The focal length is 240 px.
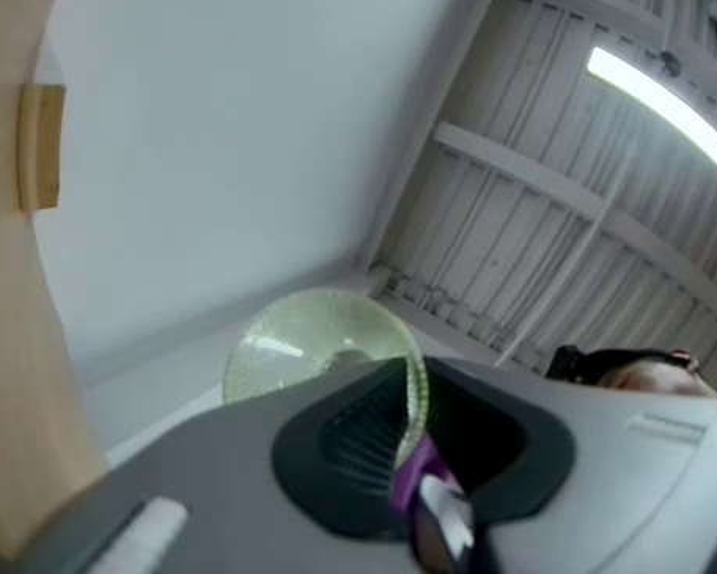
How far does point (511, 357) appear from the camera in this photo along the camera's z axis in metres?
1.86

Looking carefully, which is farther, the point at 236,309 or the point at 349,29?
the point at 236,309

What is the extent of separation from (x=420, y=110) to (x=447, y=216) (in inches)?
33.36

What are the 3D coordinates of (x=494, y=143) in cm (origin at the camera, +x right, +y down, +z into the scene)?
(86.4, -91.3, 118.8)

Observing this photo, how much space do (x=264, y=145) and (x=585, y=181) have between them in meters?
2.02

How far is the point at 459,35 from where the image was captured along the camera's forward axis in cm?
93.1

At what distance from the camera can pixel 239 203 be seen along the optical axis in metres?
0.80

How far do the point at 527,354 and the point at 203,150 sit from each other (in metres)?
2.48

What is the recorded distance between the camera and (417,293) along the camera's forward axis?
2126 mm

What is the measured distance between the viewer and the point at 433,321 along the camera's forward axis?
2.03 metres

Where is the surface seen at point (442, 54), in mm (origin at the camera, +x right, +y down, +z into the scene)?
(485, -1477, 1005)

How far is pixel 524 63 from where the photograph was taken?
1.01 meters

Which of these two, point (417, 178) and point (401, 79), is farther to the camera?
point (417, 178)

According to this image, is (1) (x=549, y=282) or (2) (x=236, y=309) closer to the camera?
(2) (x=236, y=309)

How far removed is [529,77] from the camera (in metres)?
1.04

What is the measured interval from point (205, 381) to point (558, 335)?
92.28 inches

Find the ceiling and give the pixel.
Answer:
[642,80]

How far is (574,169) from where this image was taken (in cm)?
113.4
